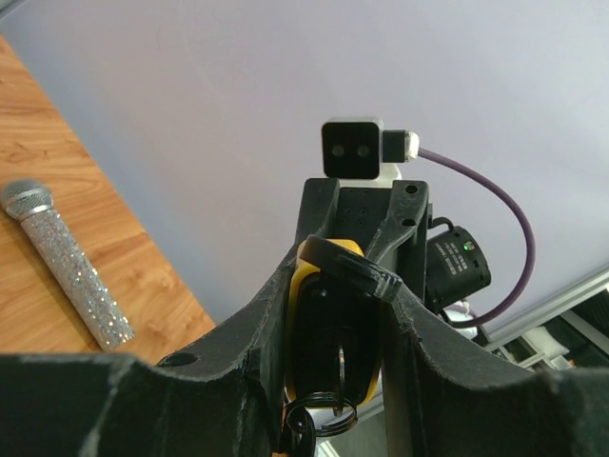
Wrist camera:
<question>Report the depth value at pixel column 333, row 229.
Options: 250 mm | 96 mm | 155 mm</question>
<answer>250 mm</answer>
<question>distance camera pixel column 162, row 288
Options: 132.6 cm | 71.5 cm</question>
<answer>71.5 cm</answer>
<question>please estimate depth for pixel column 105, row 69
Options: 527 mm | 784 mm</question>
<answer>784 mm</answer>
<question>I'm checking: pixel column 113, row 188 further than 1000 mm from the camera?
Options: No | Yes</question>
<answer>No</answer>
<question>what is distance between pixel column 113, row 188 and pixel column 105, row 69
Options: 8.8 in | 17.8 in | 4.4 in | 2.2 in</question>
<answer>8.8 in</answer>
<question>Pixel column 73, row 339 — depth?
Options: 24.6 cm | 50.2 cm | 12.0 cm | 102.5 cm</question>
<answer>50.2 cm</answer>
